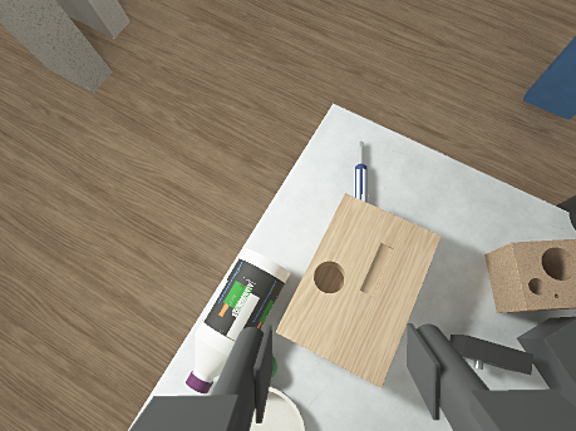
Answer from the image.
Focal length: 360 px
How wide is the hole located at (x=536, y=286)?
2cm.
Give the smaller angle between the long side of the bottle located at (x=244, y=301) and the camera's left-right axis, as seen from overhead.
61 degrees.
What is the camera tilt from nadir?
18 degrees.
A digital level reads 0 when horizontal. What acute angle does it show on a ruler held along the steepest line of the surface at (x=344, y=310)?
0 degrees.
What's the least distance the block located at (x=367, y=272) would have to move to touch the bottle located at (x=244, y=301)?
2cm.
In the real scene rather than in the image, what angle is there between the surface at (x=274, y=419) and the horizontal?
0 degrees.
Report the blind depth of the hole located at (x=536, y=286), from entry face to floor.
2cm.
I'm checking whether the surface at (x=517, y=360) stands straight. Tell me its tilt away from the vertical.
90 degrees.
